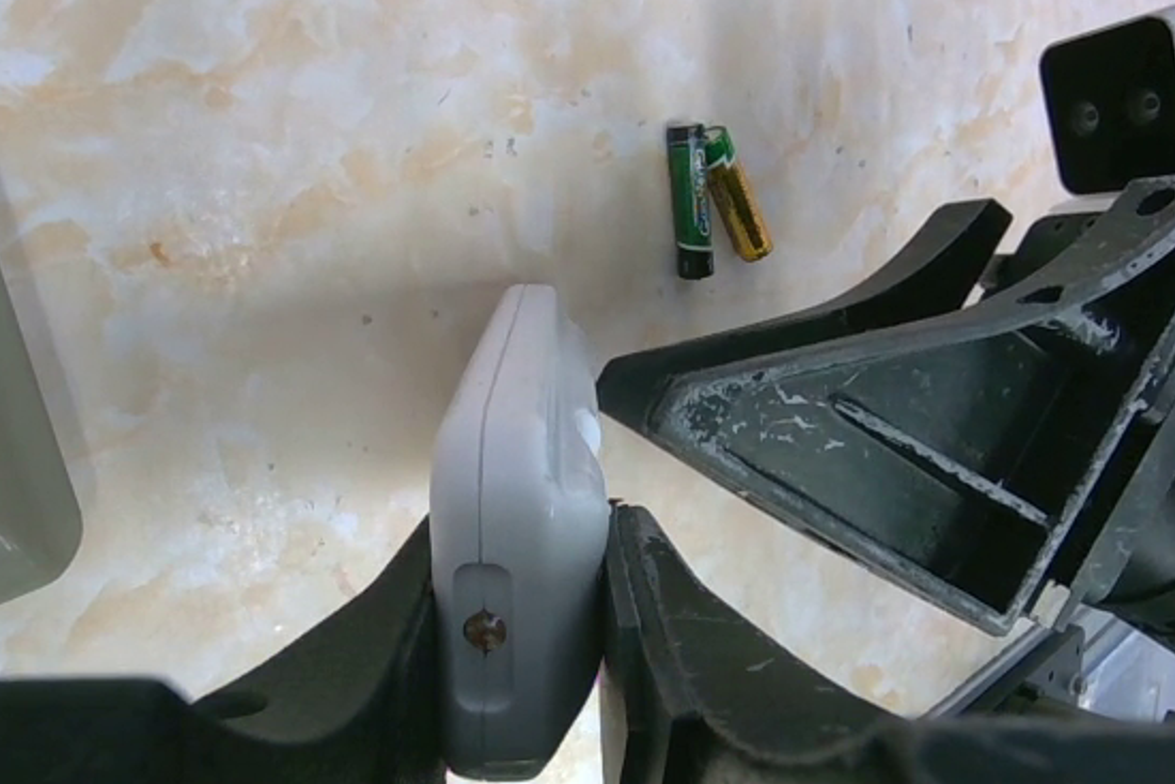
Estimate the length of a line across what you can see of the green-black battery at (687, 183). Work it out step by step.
Actual size: about 4.3 cm
Edges: (684, 122), (694, 278)
Size in pixels = sqrt((694 - 684)^2 + (278 - 122)^2) = 156 px
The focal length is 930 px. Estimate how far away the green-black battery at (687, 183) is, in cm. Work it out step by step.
Depth = focal length * actual size / size in pixels = 930 * 4.3 / 156 = 25.6 cm
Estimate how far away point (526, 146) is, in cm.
22.6
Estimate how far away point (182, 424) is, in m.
0.181
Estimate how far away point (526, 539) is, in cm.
11.2
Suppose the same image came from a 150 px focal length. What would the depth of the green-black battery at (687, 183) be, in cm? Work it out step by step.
Depth = focal length * actual size / size in pixels = 150 * 4.3 / 156 = 4.1 cm
